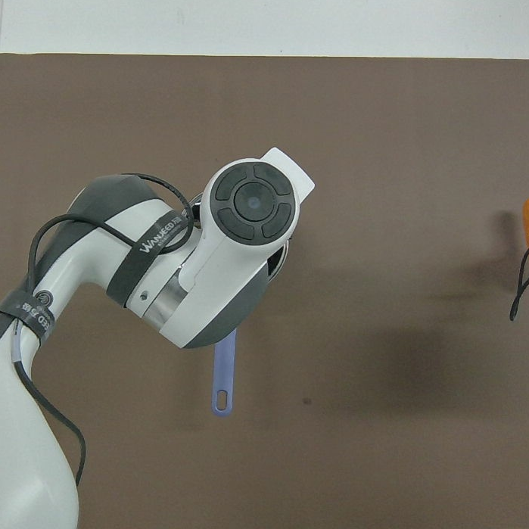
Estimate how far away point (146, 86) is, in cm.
92.4
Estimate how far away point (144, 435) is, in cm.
84.4
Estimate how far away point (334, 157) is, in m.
0.904
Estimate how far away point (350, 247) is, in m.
0.888
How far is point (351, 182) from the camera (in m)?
0.898
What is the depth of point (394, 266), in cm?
88.4
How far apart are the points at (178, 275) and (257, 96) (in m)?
0.581
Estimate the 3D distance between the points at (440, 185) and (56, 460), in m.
0.774
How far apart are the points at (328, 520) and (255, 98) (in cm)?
71.7
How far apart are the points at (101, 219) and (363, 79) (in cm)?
67.1
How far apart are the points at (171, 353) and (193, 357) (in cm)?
3.7
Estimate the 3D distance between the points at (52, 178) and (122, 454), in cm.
47.7
